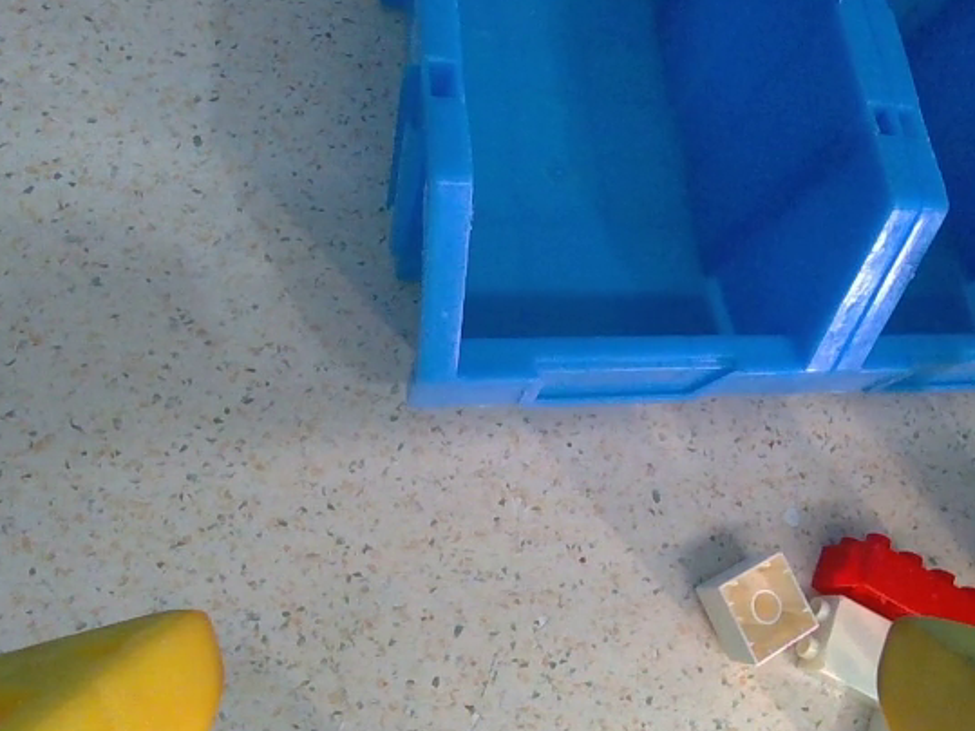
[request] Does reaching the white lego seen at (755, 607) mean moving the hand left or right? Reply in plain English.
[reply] Right.
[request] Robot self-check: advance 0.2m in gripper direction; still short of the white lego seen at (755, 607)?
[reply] no
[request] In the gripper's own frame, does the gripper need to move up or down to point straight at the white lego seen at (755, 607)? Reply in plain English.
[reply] Move the gripper down.
